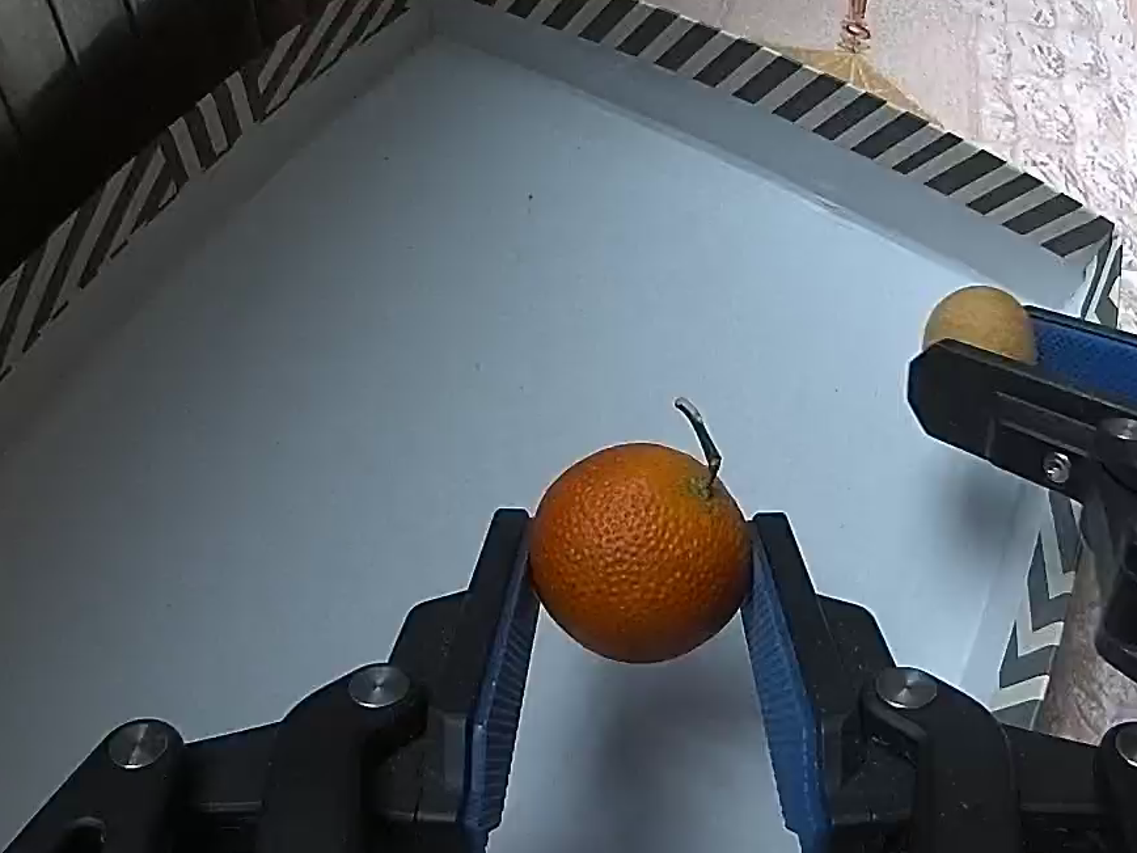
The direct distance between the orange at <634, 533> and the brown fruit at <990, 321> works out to 8.5 cm.
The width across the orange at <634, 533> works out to 3.0 cm.
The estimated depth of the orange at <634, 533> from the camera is 10.4 cm.
